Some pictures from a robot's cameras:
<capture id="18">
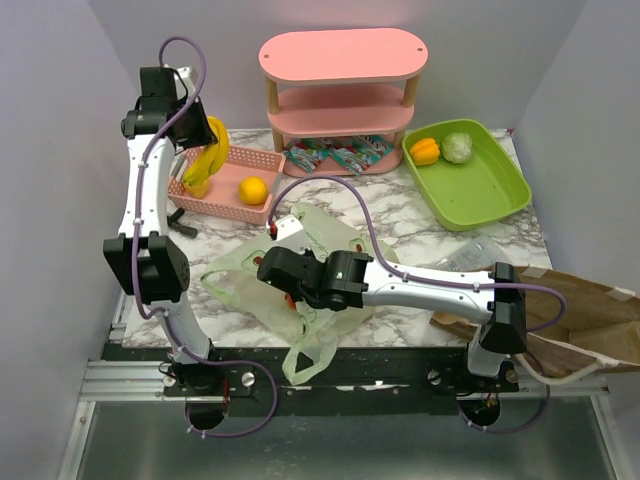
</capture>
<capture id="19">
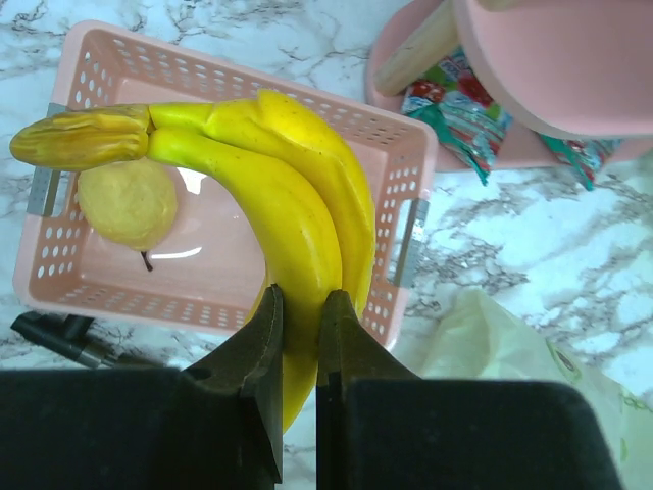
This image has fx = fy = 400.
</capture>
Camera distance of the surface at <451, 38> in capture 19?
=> about 0.272 meters
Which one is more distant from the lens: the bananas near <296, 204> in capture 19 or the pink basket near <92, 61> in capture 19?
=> the pink basket
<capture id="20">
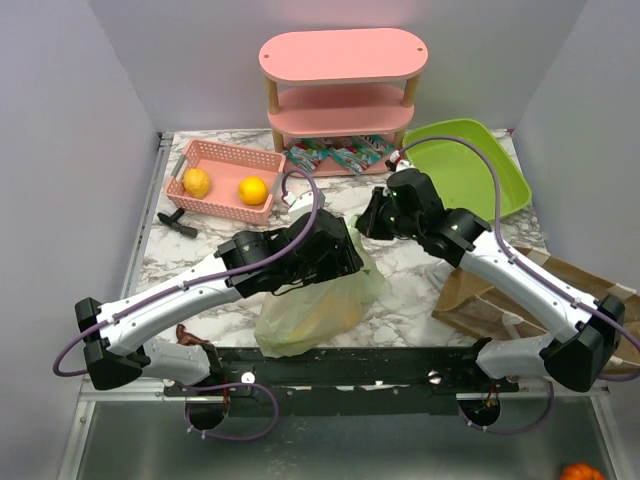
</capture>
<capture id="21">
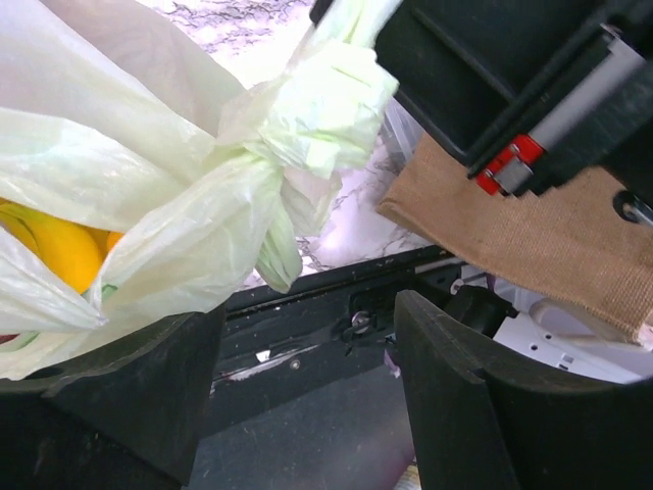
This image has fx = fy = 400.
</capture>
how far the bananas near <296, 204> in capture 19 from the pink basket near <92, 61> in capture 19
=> about 0.275 meters
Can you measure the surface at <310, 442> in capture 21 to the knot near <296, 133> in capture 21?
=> about 0.479 meters
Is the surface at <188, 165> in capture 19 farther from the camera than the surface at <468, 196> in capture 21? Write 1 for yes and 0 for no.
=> 0
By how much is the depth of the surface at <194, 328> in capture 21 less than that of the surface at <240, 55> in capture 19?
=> 0.267 meters
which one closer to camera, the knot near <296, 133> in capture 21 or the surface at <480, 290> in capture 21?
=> the knot near <296, 133> in capture 21
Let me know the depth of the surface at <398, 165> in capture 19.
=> about 0.396 meters
